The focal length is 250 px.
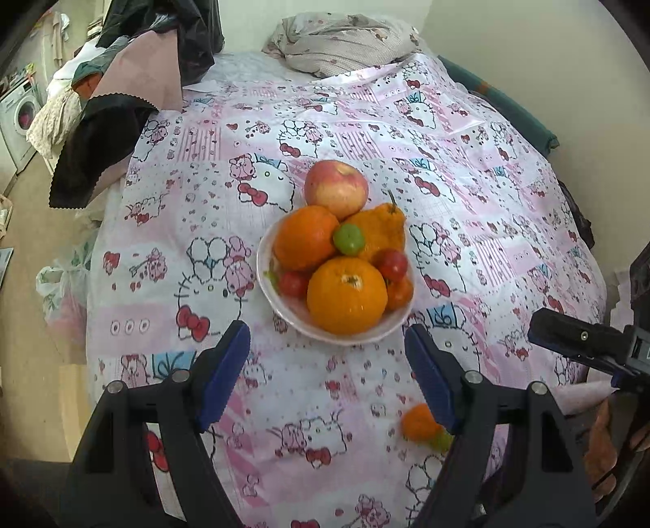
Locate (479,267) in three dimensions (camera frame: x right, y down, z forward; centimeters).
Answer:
(26.0, 1.1, 36.9)

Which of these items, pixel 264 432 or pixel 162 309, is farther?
pixel 162 309

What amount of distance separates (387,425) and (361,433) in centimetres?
3.1

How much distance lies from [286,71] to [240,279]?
3.123ft

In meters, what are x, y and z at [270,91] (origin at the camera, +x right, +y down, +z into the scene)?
(-0.171, -0.513, 0.623)

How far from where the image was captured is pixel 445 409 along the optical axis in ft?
0.22

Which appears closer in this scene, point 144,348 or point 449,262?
point 144,348

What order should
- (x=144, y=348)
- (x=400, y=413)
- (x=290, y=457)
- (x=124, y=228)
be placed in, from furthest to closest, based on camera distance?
(x=124, y=228), (x=400, y=413), (x=144, y=348), (x=290, y=457)

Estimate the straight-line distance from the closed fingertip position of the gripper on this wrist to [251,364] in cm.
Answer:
13.7

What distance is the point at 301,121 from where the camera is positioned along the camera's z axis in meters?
0.50

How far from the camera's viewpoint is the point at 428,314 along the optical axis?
308mm

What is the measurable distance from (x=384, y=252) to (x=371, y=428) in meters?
0.19

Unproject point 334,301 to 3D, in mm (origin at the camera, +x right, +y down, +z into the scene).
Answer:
(7, 38, 226)

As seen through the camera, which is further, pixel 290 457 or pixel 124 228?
pixel 124 228

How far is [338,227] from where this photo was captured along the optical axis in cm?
27.4

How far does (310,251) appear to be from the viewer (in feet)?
0.86

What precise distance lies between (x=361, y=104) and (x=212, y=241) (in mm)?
618

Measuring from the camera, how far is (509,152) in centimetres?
57.4

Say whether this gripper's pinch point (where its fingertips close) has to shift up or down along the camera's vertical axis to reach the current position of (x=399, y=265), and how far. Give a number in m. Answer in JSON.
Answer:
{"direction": "up", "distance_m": 0.029}

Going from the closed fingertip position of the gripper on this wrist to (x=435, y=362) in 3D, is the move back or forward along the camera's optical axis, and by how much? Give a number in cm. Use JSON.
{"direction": "back", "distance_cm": 4.6}

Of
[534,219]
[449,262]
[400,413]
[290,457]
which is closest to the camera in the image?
[290,457]

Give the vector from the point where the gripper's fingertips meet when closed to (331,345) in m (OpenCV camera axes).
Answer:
(0.005, 0.058, 0.131)

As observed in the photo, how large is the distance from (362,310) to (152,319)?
8.85 inches

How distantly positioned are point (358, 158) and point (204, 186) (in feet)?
1.00

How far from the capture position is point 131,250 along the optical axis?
0.25 m

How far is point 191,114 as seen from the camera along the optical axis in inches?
16.63

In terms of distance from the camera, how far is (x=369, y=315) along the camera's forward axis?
23.1 cm
